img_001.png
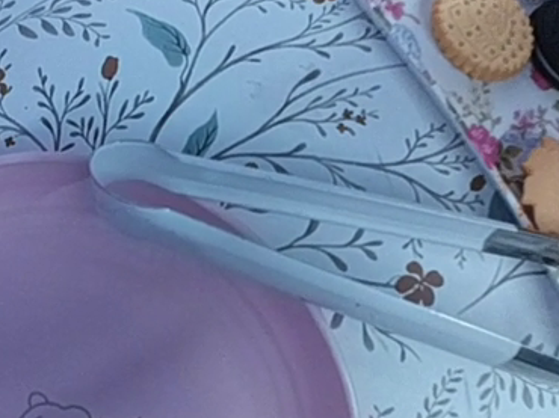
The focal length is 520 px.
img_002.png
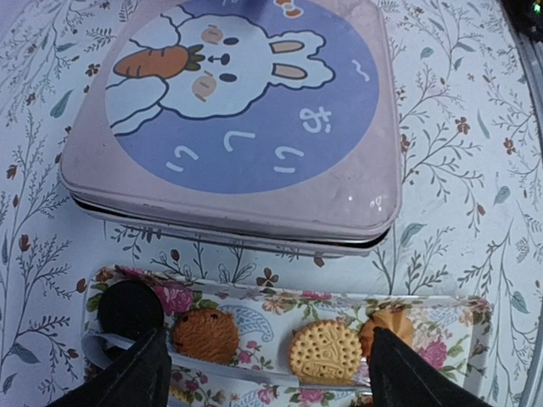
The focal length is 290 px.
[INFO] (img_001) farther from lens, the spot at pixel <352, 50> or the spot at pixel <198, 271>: the spot at pixel <352, 50>
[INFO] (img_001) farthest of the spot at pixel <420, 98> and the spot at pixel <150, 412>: the spot at pixel <420, 98>
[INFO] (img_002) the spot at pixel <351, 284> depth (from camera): 7.3 inches
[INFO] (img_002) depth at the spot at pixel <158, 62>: 5.9 inches
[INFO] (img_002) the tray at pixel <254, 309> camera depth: 7.0 inches
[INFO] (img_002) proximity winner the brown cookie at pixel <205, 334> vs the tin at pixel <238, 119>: the tin
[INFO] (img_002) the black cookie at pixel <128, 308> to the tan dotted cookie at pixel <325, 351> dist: 5.0 inches
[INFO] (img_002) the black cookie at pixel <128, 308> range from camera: 6.4 inches
